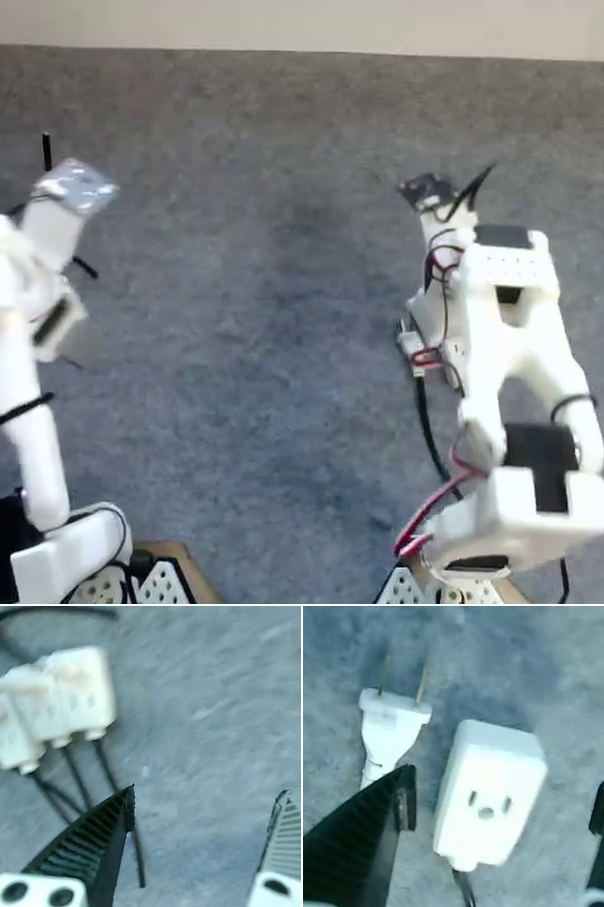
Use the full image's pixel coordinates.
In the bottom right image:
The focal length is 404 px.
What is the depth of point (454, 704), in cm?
14.2
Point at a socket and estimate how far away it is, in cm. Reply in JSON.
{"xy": [489, 790], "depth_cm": 13.1}
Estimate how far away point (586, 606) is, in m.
0.134
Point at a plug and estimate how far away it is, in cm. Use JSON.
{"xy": [391, 730], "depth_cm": 13.3}
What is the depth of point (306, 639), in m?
0.134
